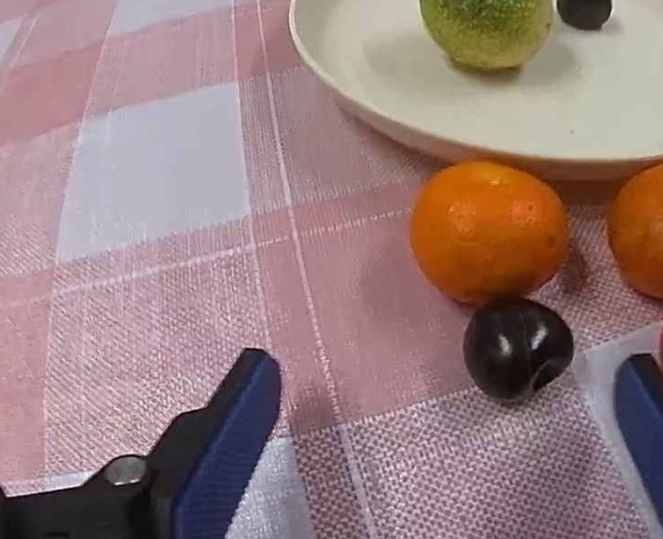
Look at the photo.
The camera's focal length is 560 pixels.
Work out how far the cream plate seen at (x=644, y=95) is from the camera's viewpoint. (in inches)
7.5 inches

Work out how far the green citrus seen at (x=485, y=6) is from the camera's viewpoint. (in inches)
7.0 inches

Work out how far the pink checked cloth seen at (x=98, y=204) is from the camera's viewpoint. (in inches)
7.6 inches

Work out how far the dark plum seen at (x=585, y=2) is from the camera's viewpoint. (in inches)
8.3 inches

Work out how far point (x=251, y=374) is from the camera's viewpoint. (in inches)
4.3 inches

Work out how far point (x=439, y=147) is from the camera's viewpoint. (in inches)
6.2 inches

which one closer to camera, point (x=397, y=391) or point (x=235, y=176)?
Point (x=397, y=391)

